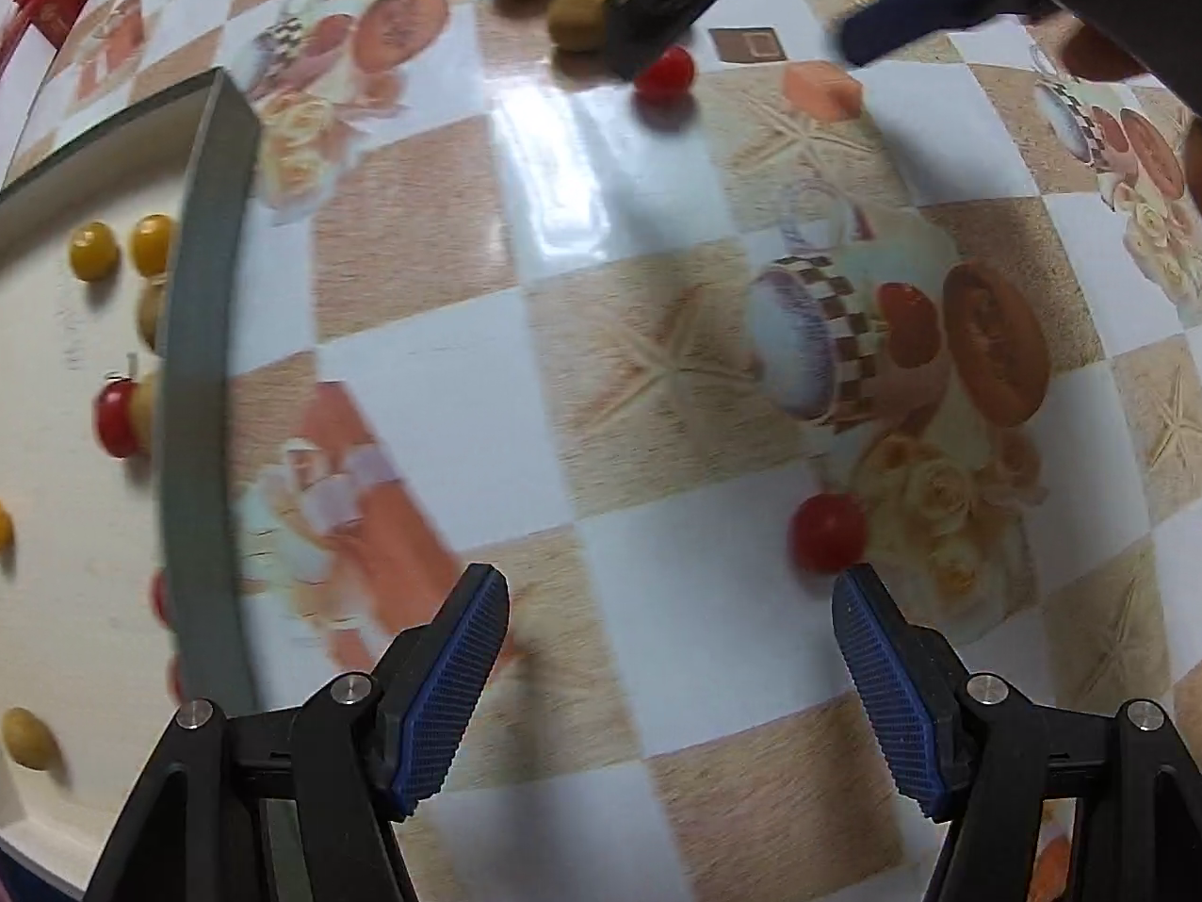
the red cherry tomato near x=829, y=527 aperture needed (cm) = 1.9
